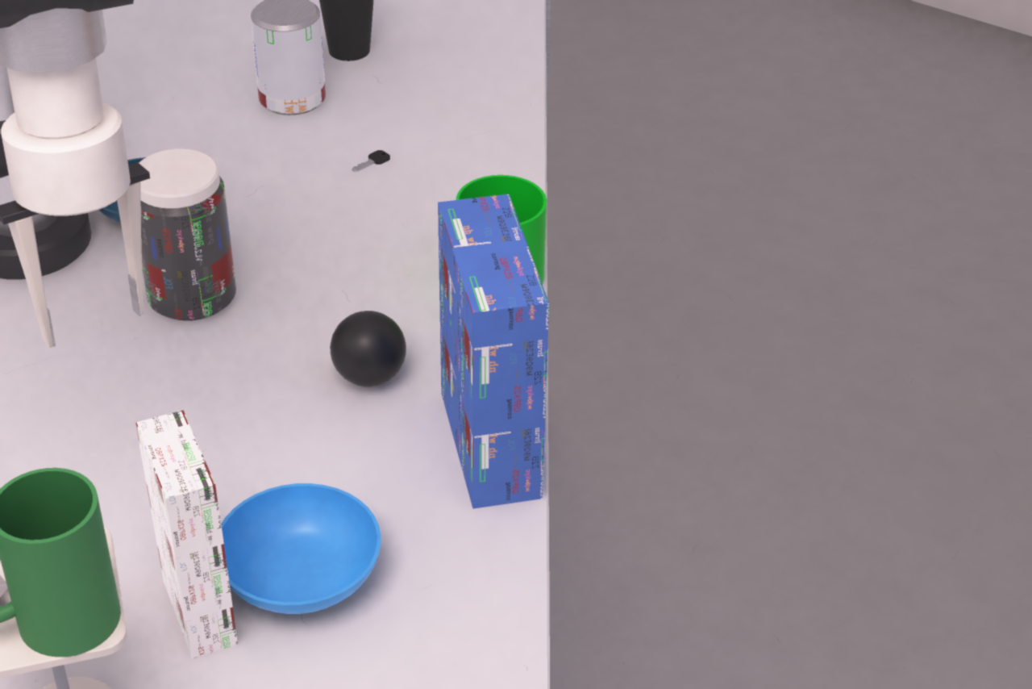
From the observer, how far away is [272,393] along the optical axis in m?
1.489

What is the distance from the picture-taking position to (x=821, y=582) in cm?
238.5

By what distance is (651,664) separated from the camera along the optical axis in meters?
2.267

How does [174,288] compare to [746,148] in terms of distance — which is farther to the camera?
[746,148]

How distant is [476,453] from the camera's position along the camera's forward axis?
4.403 ft

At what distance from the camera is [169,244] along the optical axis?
1502mm

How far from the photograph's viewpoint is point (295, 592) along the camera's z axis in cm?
130.4

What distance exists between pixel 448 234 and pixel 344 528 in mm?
249

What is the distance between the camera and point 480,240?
1.317 m

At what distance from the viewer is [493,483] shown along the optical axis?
1.368 m

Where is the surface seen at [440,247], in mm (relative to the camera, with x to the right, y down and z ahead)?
(-62, -79, 1375)

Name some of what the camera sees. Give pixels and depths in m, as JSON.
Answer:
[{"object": "can", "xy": [289, 56], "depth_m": 1.790}, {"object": "bowl", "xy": [299, 547], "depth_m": 1.341}]

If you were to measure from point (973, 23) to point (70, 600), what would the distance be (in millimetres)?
2999

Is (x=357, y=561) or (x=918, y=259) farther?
(x=918, y=259)

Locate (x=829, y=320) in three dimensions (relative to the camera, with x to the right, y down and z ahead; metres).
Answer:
(0.529, -0.040, 2.840)

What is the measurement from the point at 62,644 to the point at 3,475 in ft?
1.200

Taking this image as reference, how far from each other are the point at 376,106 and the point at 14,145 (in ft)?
2.618

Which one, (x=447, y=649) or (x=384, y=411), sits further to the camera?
(x=384, y=411)
